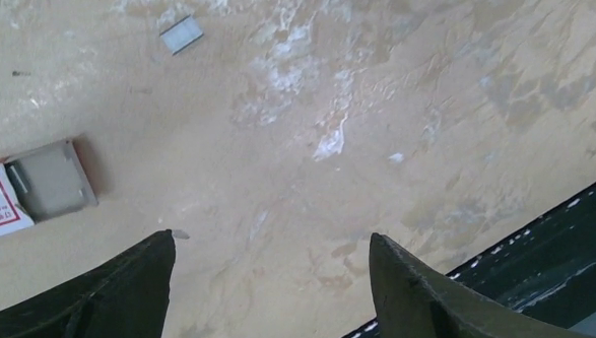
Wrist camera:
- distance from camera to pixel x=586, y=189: 33.8 cm
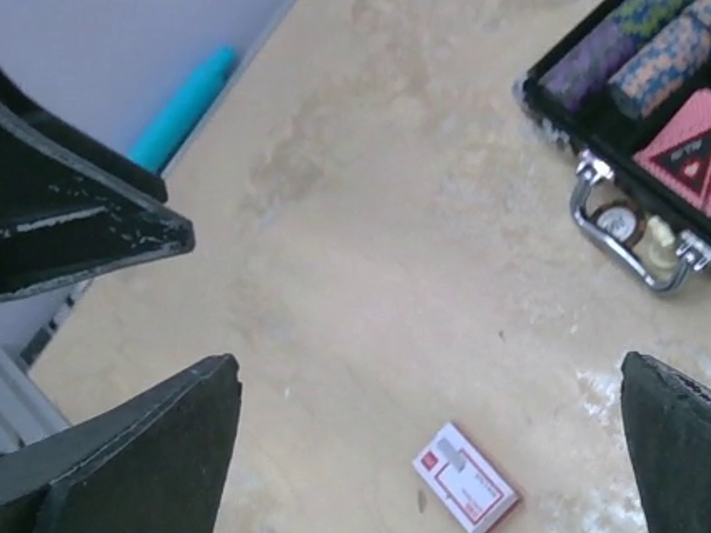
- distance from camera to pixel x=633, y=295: 46.5 cm
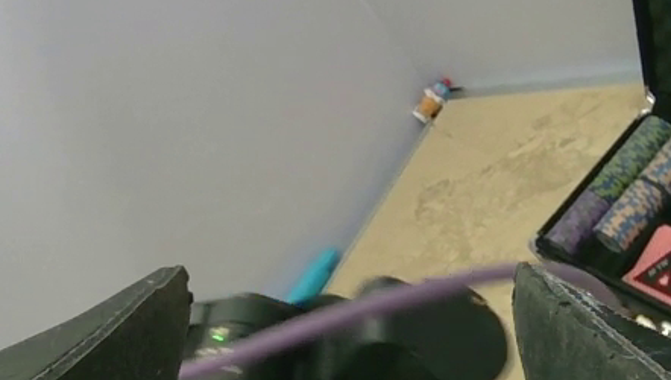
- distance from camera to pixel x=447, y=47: 103.3 cm
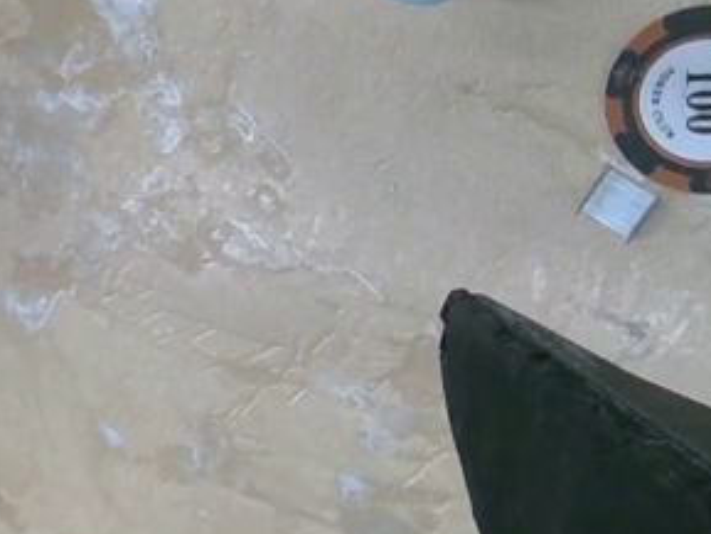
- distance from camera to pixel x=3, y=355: 32.9 cm
